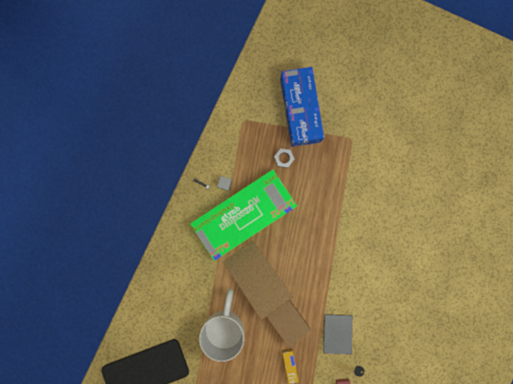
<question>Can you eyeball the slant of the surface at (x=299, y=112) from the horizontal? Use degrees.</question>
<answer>Roughly 0°.</answer>
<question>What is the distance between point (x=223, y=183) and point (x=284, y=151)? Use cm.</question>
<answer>Roughly 12.7 centimeters.</answer>
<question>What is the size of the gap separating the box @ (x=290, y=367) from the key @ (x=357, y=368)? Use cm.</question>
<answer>Roughly 7.4 centimeters.</answer>
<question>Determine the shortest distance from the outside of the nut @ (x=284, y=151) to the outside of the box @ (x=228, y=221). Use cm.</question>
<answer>Roughly 1.2 centimeters.</answer>
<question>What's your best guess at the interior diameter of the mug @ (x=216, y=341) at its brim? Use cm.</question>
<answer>Roughly 7.2 centimeters.</answer>
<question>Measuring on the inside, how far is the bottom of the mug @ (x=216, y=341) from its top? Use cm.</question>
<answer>Roughly 7.4 centimeters.</answer>
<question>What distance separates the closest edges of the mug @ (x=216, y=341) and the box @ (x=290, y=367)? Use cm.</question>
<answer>Roughly 7.5 centimeters.</answer>
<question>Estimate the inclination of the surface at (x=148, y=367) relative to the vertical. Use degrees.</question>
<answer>Roughly 90°.</answer>
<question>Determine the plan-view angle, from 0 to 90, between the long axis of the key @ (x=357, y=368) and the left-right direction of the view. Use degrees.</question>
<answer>Roughly 17°.</answer>
